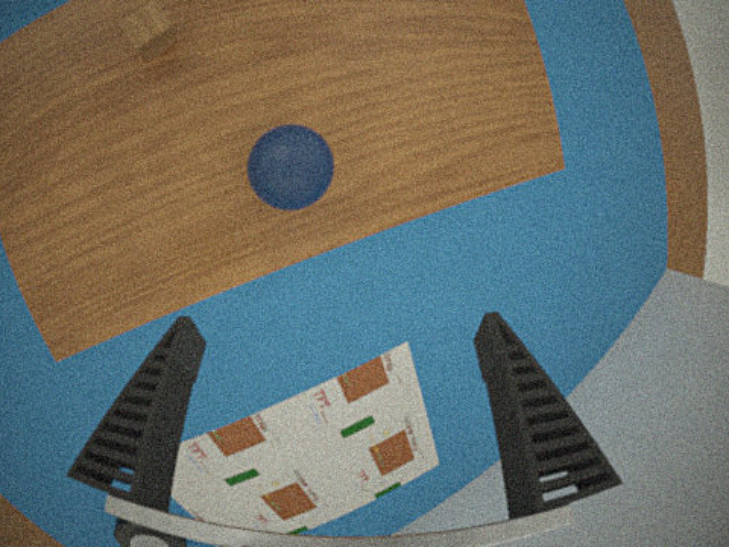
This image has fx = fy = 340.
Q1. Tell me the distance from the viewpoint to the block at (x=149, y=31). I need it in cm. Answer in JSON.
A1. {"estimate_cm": 14.9}

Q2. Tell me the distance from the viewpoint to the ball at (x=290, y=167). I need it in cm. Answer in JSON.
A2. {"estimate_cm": 18.4}

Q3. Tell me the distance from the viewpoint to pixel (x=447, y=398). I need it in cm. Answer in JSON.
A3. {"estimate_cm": 36.2}

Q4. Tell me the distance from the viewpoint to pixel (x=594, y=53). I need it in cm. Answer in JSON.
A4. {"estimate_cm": 34.4}

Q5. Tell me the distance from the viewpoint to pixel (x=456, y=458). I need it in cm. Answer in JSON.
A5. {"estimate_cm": 40.4}

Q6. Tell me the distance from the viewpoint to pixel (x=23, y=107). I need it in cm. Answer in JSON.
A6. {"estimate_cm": 13.9}

